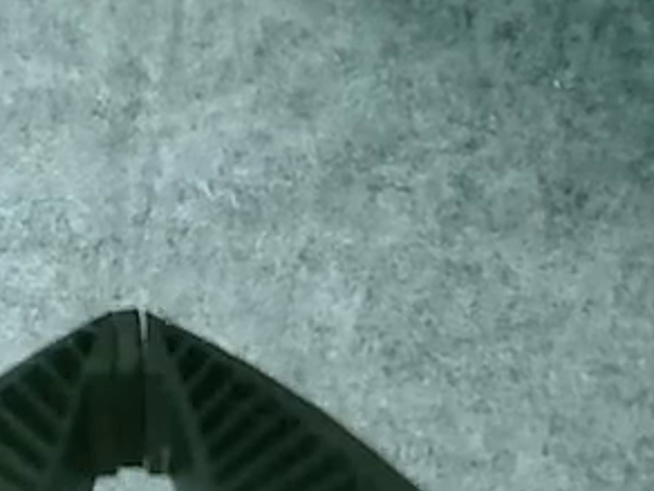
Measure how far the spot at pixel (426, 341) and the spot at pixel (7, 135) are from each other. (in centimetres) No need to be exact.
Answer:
Roughly 9 cm in a straight line.
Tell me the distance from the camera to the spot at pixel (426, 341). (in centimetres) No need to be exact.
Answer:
Depth: 20 cm.
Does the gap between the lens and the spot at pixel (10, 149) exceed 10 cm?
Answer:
yes
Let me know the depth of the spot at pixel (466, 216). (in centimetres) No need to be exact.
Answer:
20 cm.
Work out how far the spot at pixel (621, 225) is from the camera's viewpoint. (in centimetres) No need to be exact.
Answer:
20 cm from the camera.
